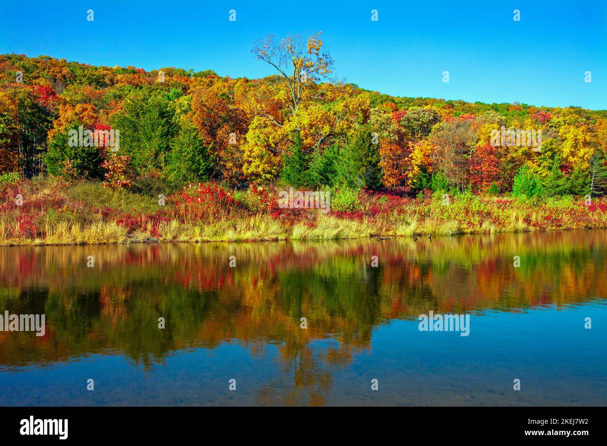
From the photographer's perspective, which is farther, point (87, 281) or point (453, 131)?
point (453, 131)

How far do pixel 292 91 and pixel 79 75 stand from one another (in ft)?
146

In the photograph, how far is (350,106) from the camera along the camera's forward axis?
45.6 meters

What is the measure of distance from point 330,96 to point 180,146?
17.6 m

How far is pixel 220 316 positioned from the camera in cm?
839

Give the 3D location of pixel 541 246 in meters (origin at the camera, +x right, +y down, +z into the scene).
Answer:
(9.64, 0.95, 20.24)

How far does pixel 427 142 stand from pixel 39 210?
39.9 meters

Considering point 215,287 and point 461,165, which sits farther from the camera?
point 461,165

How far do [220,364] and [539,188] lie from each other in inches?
1498

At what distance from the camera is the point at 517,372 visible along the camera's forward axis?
5705mm

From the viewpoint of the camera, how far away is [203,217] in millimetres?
23335

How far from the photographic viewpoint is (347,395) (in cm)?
502

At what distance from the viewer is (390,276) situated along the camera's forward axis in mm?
12623

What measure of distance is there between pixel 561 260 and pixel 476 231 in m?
12.0

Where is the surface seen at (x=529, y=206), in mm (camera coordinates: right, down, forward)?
(14519, -1083, 32135)

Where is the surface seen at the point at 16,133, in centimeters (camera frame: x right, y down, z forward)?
(-2682, -834, 4669)

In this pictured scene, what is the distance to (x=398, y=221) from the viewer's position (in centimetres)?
2620

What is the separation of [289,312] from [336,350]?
2267 mm

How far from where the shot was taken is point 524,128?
211 feet

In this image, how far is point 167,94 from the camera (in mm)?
64447
